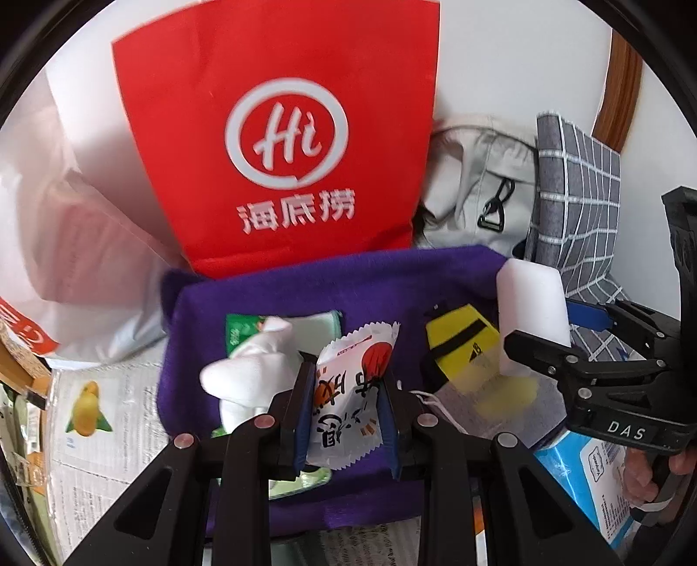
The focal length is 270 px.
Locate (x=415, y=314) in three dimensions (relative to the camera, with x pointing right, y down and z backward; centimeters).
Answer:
(6.8, 1.2, -25.2)

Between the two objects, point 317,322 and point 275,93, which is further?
point 317,322

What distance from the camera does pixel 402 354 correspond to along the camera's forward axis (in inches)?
8.90

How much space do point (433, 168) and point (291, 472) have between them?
0.288 metres

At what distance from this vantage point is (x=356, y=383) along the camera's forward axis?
4.04 inches

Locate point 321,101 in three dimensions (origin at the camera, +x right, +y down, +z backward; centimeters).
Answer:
(-1.5, -13.2, -14.0)

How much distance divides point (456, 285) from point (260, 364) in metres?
0.220

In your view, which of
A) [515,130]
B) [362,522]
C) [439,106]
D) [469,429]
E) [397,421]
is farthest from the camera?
[439,106]

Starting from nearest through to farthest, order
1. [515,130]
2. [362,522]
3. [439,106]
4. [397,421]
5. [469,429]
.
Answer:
[397,421]
[362,522]
[469,429]
[515,130]
[439,106]

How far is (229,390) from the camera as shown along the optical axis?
12.4cm

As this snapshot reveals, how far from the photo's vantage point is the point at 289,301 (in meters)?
0.244

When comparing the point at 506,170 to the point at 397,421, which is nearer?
the point at 397,421

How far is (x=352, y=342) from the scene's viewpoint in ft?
0.374

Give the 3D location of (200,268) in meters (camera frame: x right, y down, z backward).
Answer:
(-0.140, -0.033, -0.233)

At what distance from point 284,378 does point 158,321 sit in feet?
0.545

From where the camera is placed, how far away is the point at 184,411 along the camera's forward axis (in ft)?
0.539

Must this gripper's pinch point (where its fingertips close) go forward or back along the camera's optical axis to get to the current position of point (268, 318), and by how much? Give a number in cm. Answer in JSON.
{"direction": "forward", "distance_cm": 9.0}

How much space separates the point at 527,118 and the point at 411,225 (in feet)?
0.990

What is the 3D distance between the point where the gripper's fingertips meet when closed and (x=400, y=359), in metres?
0.105

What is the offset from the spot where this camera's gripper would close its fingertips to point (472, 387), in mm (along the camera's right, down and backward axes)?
(94, 27, -42)

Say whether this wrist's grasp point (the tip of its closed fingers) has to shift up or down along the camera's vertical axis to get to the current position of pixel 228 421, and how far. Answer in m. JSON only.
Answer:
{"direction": "down", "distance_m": 0.037}

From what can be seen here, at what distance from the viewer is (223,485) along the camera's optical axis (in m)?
0.050

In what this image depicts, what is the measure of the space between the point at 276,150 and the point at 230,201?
0.055m

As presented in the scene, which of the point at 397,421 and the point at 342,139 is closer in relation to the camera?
the point at 397,421

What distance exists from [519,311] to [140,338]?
31.6 cm

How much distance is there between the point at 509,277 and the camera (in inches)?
6.39

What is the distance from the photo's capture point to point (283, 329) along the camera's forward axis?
0.169 m
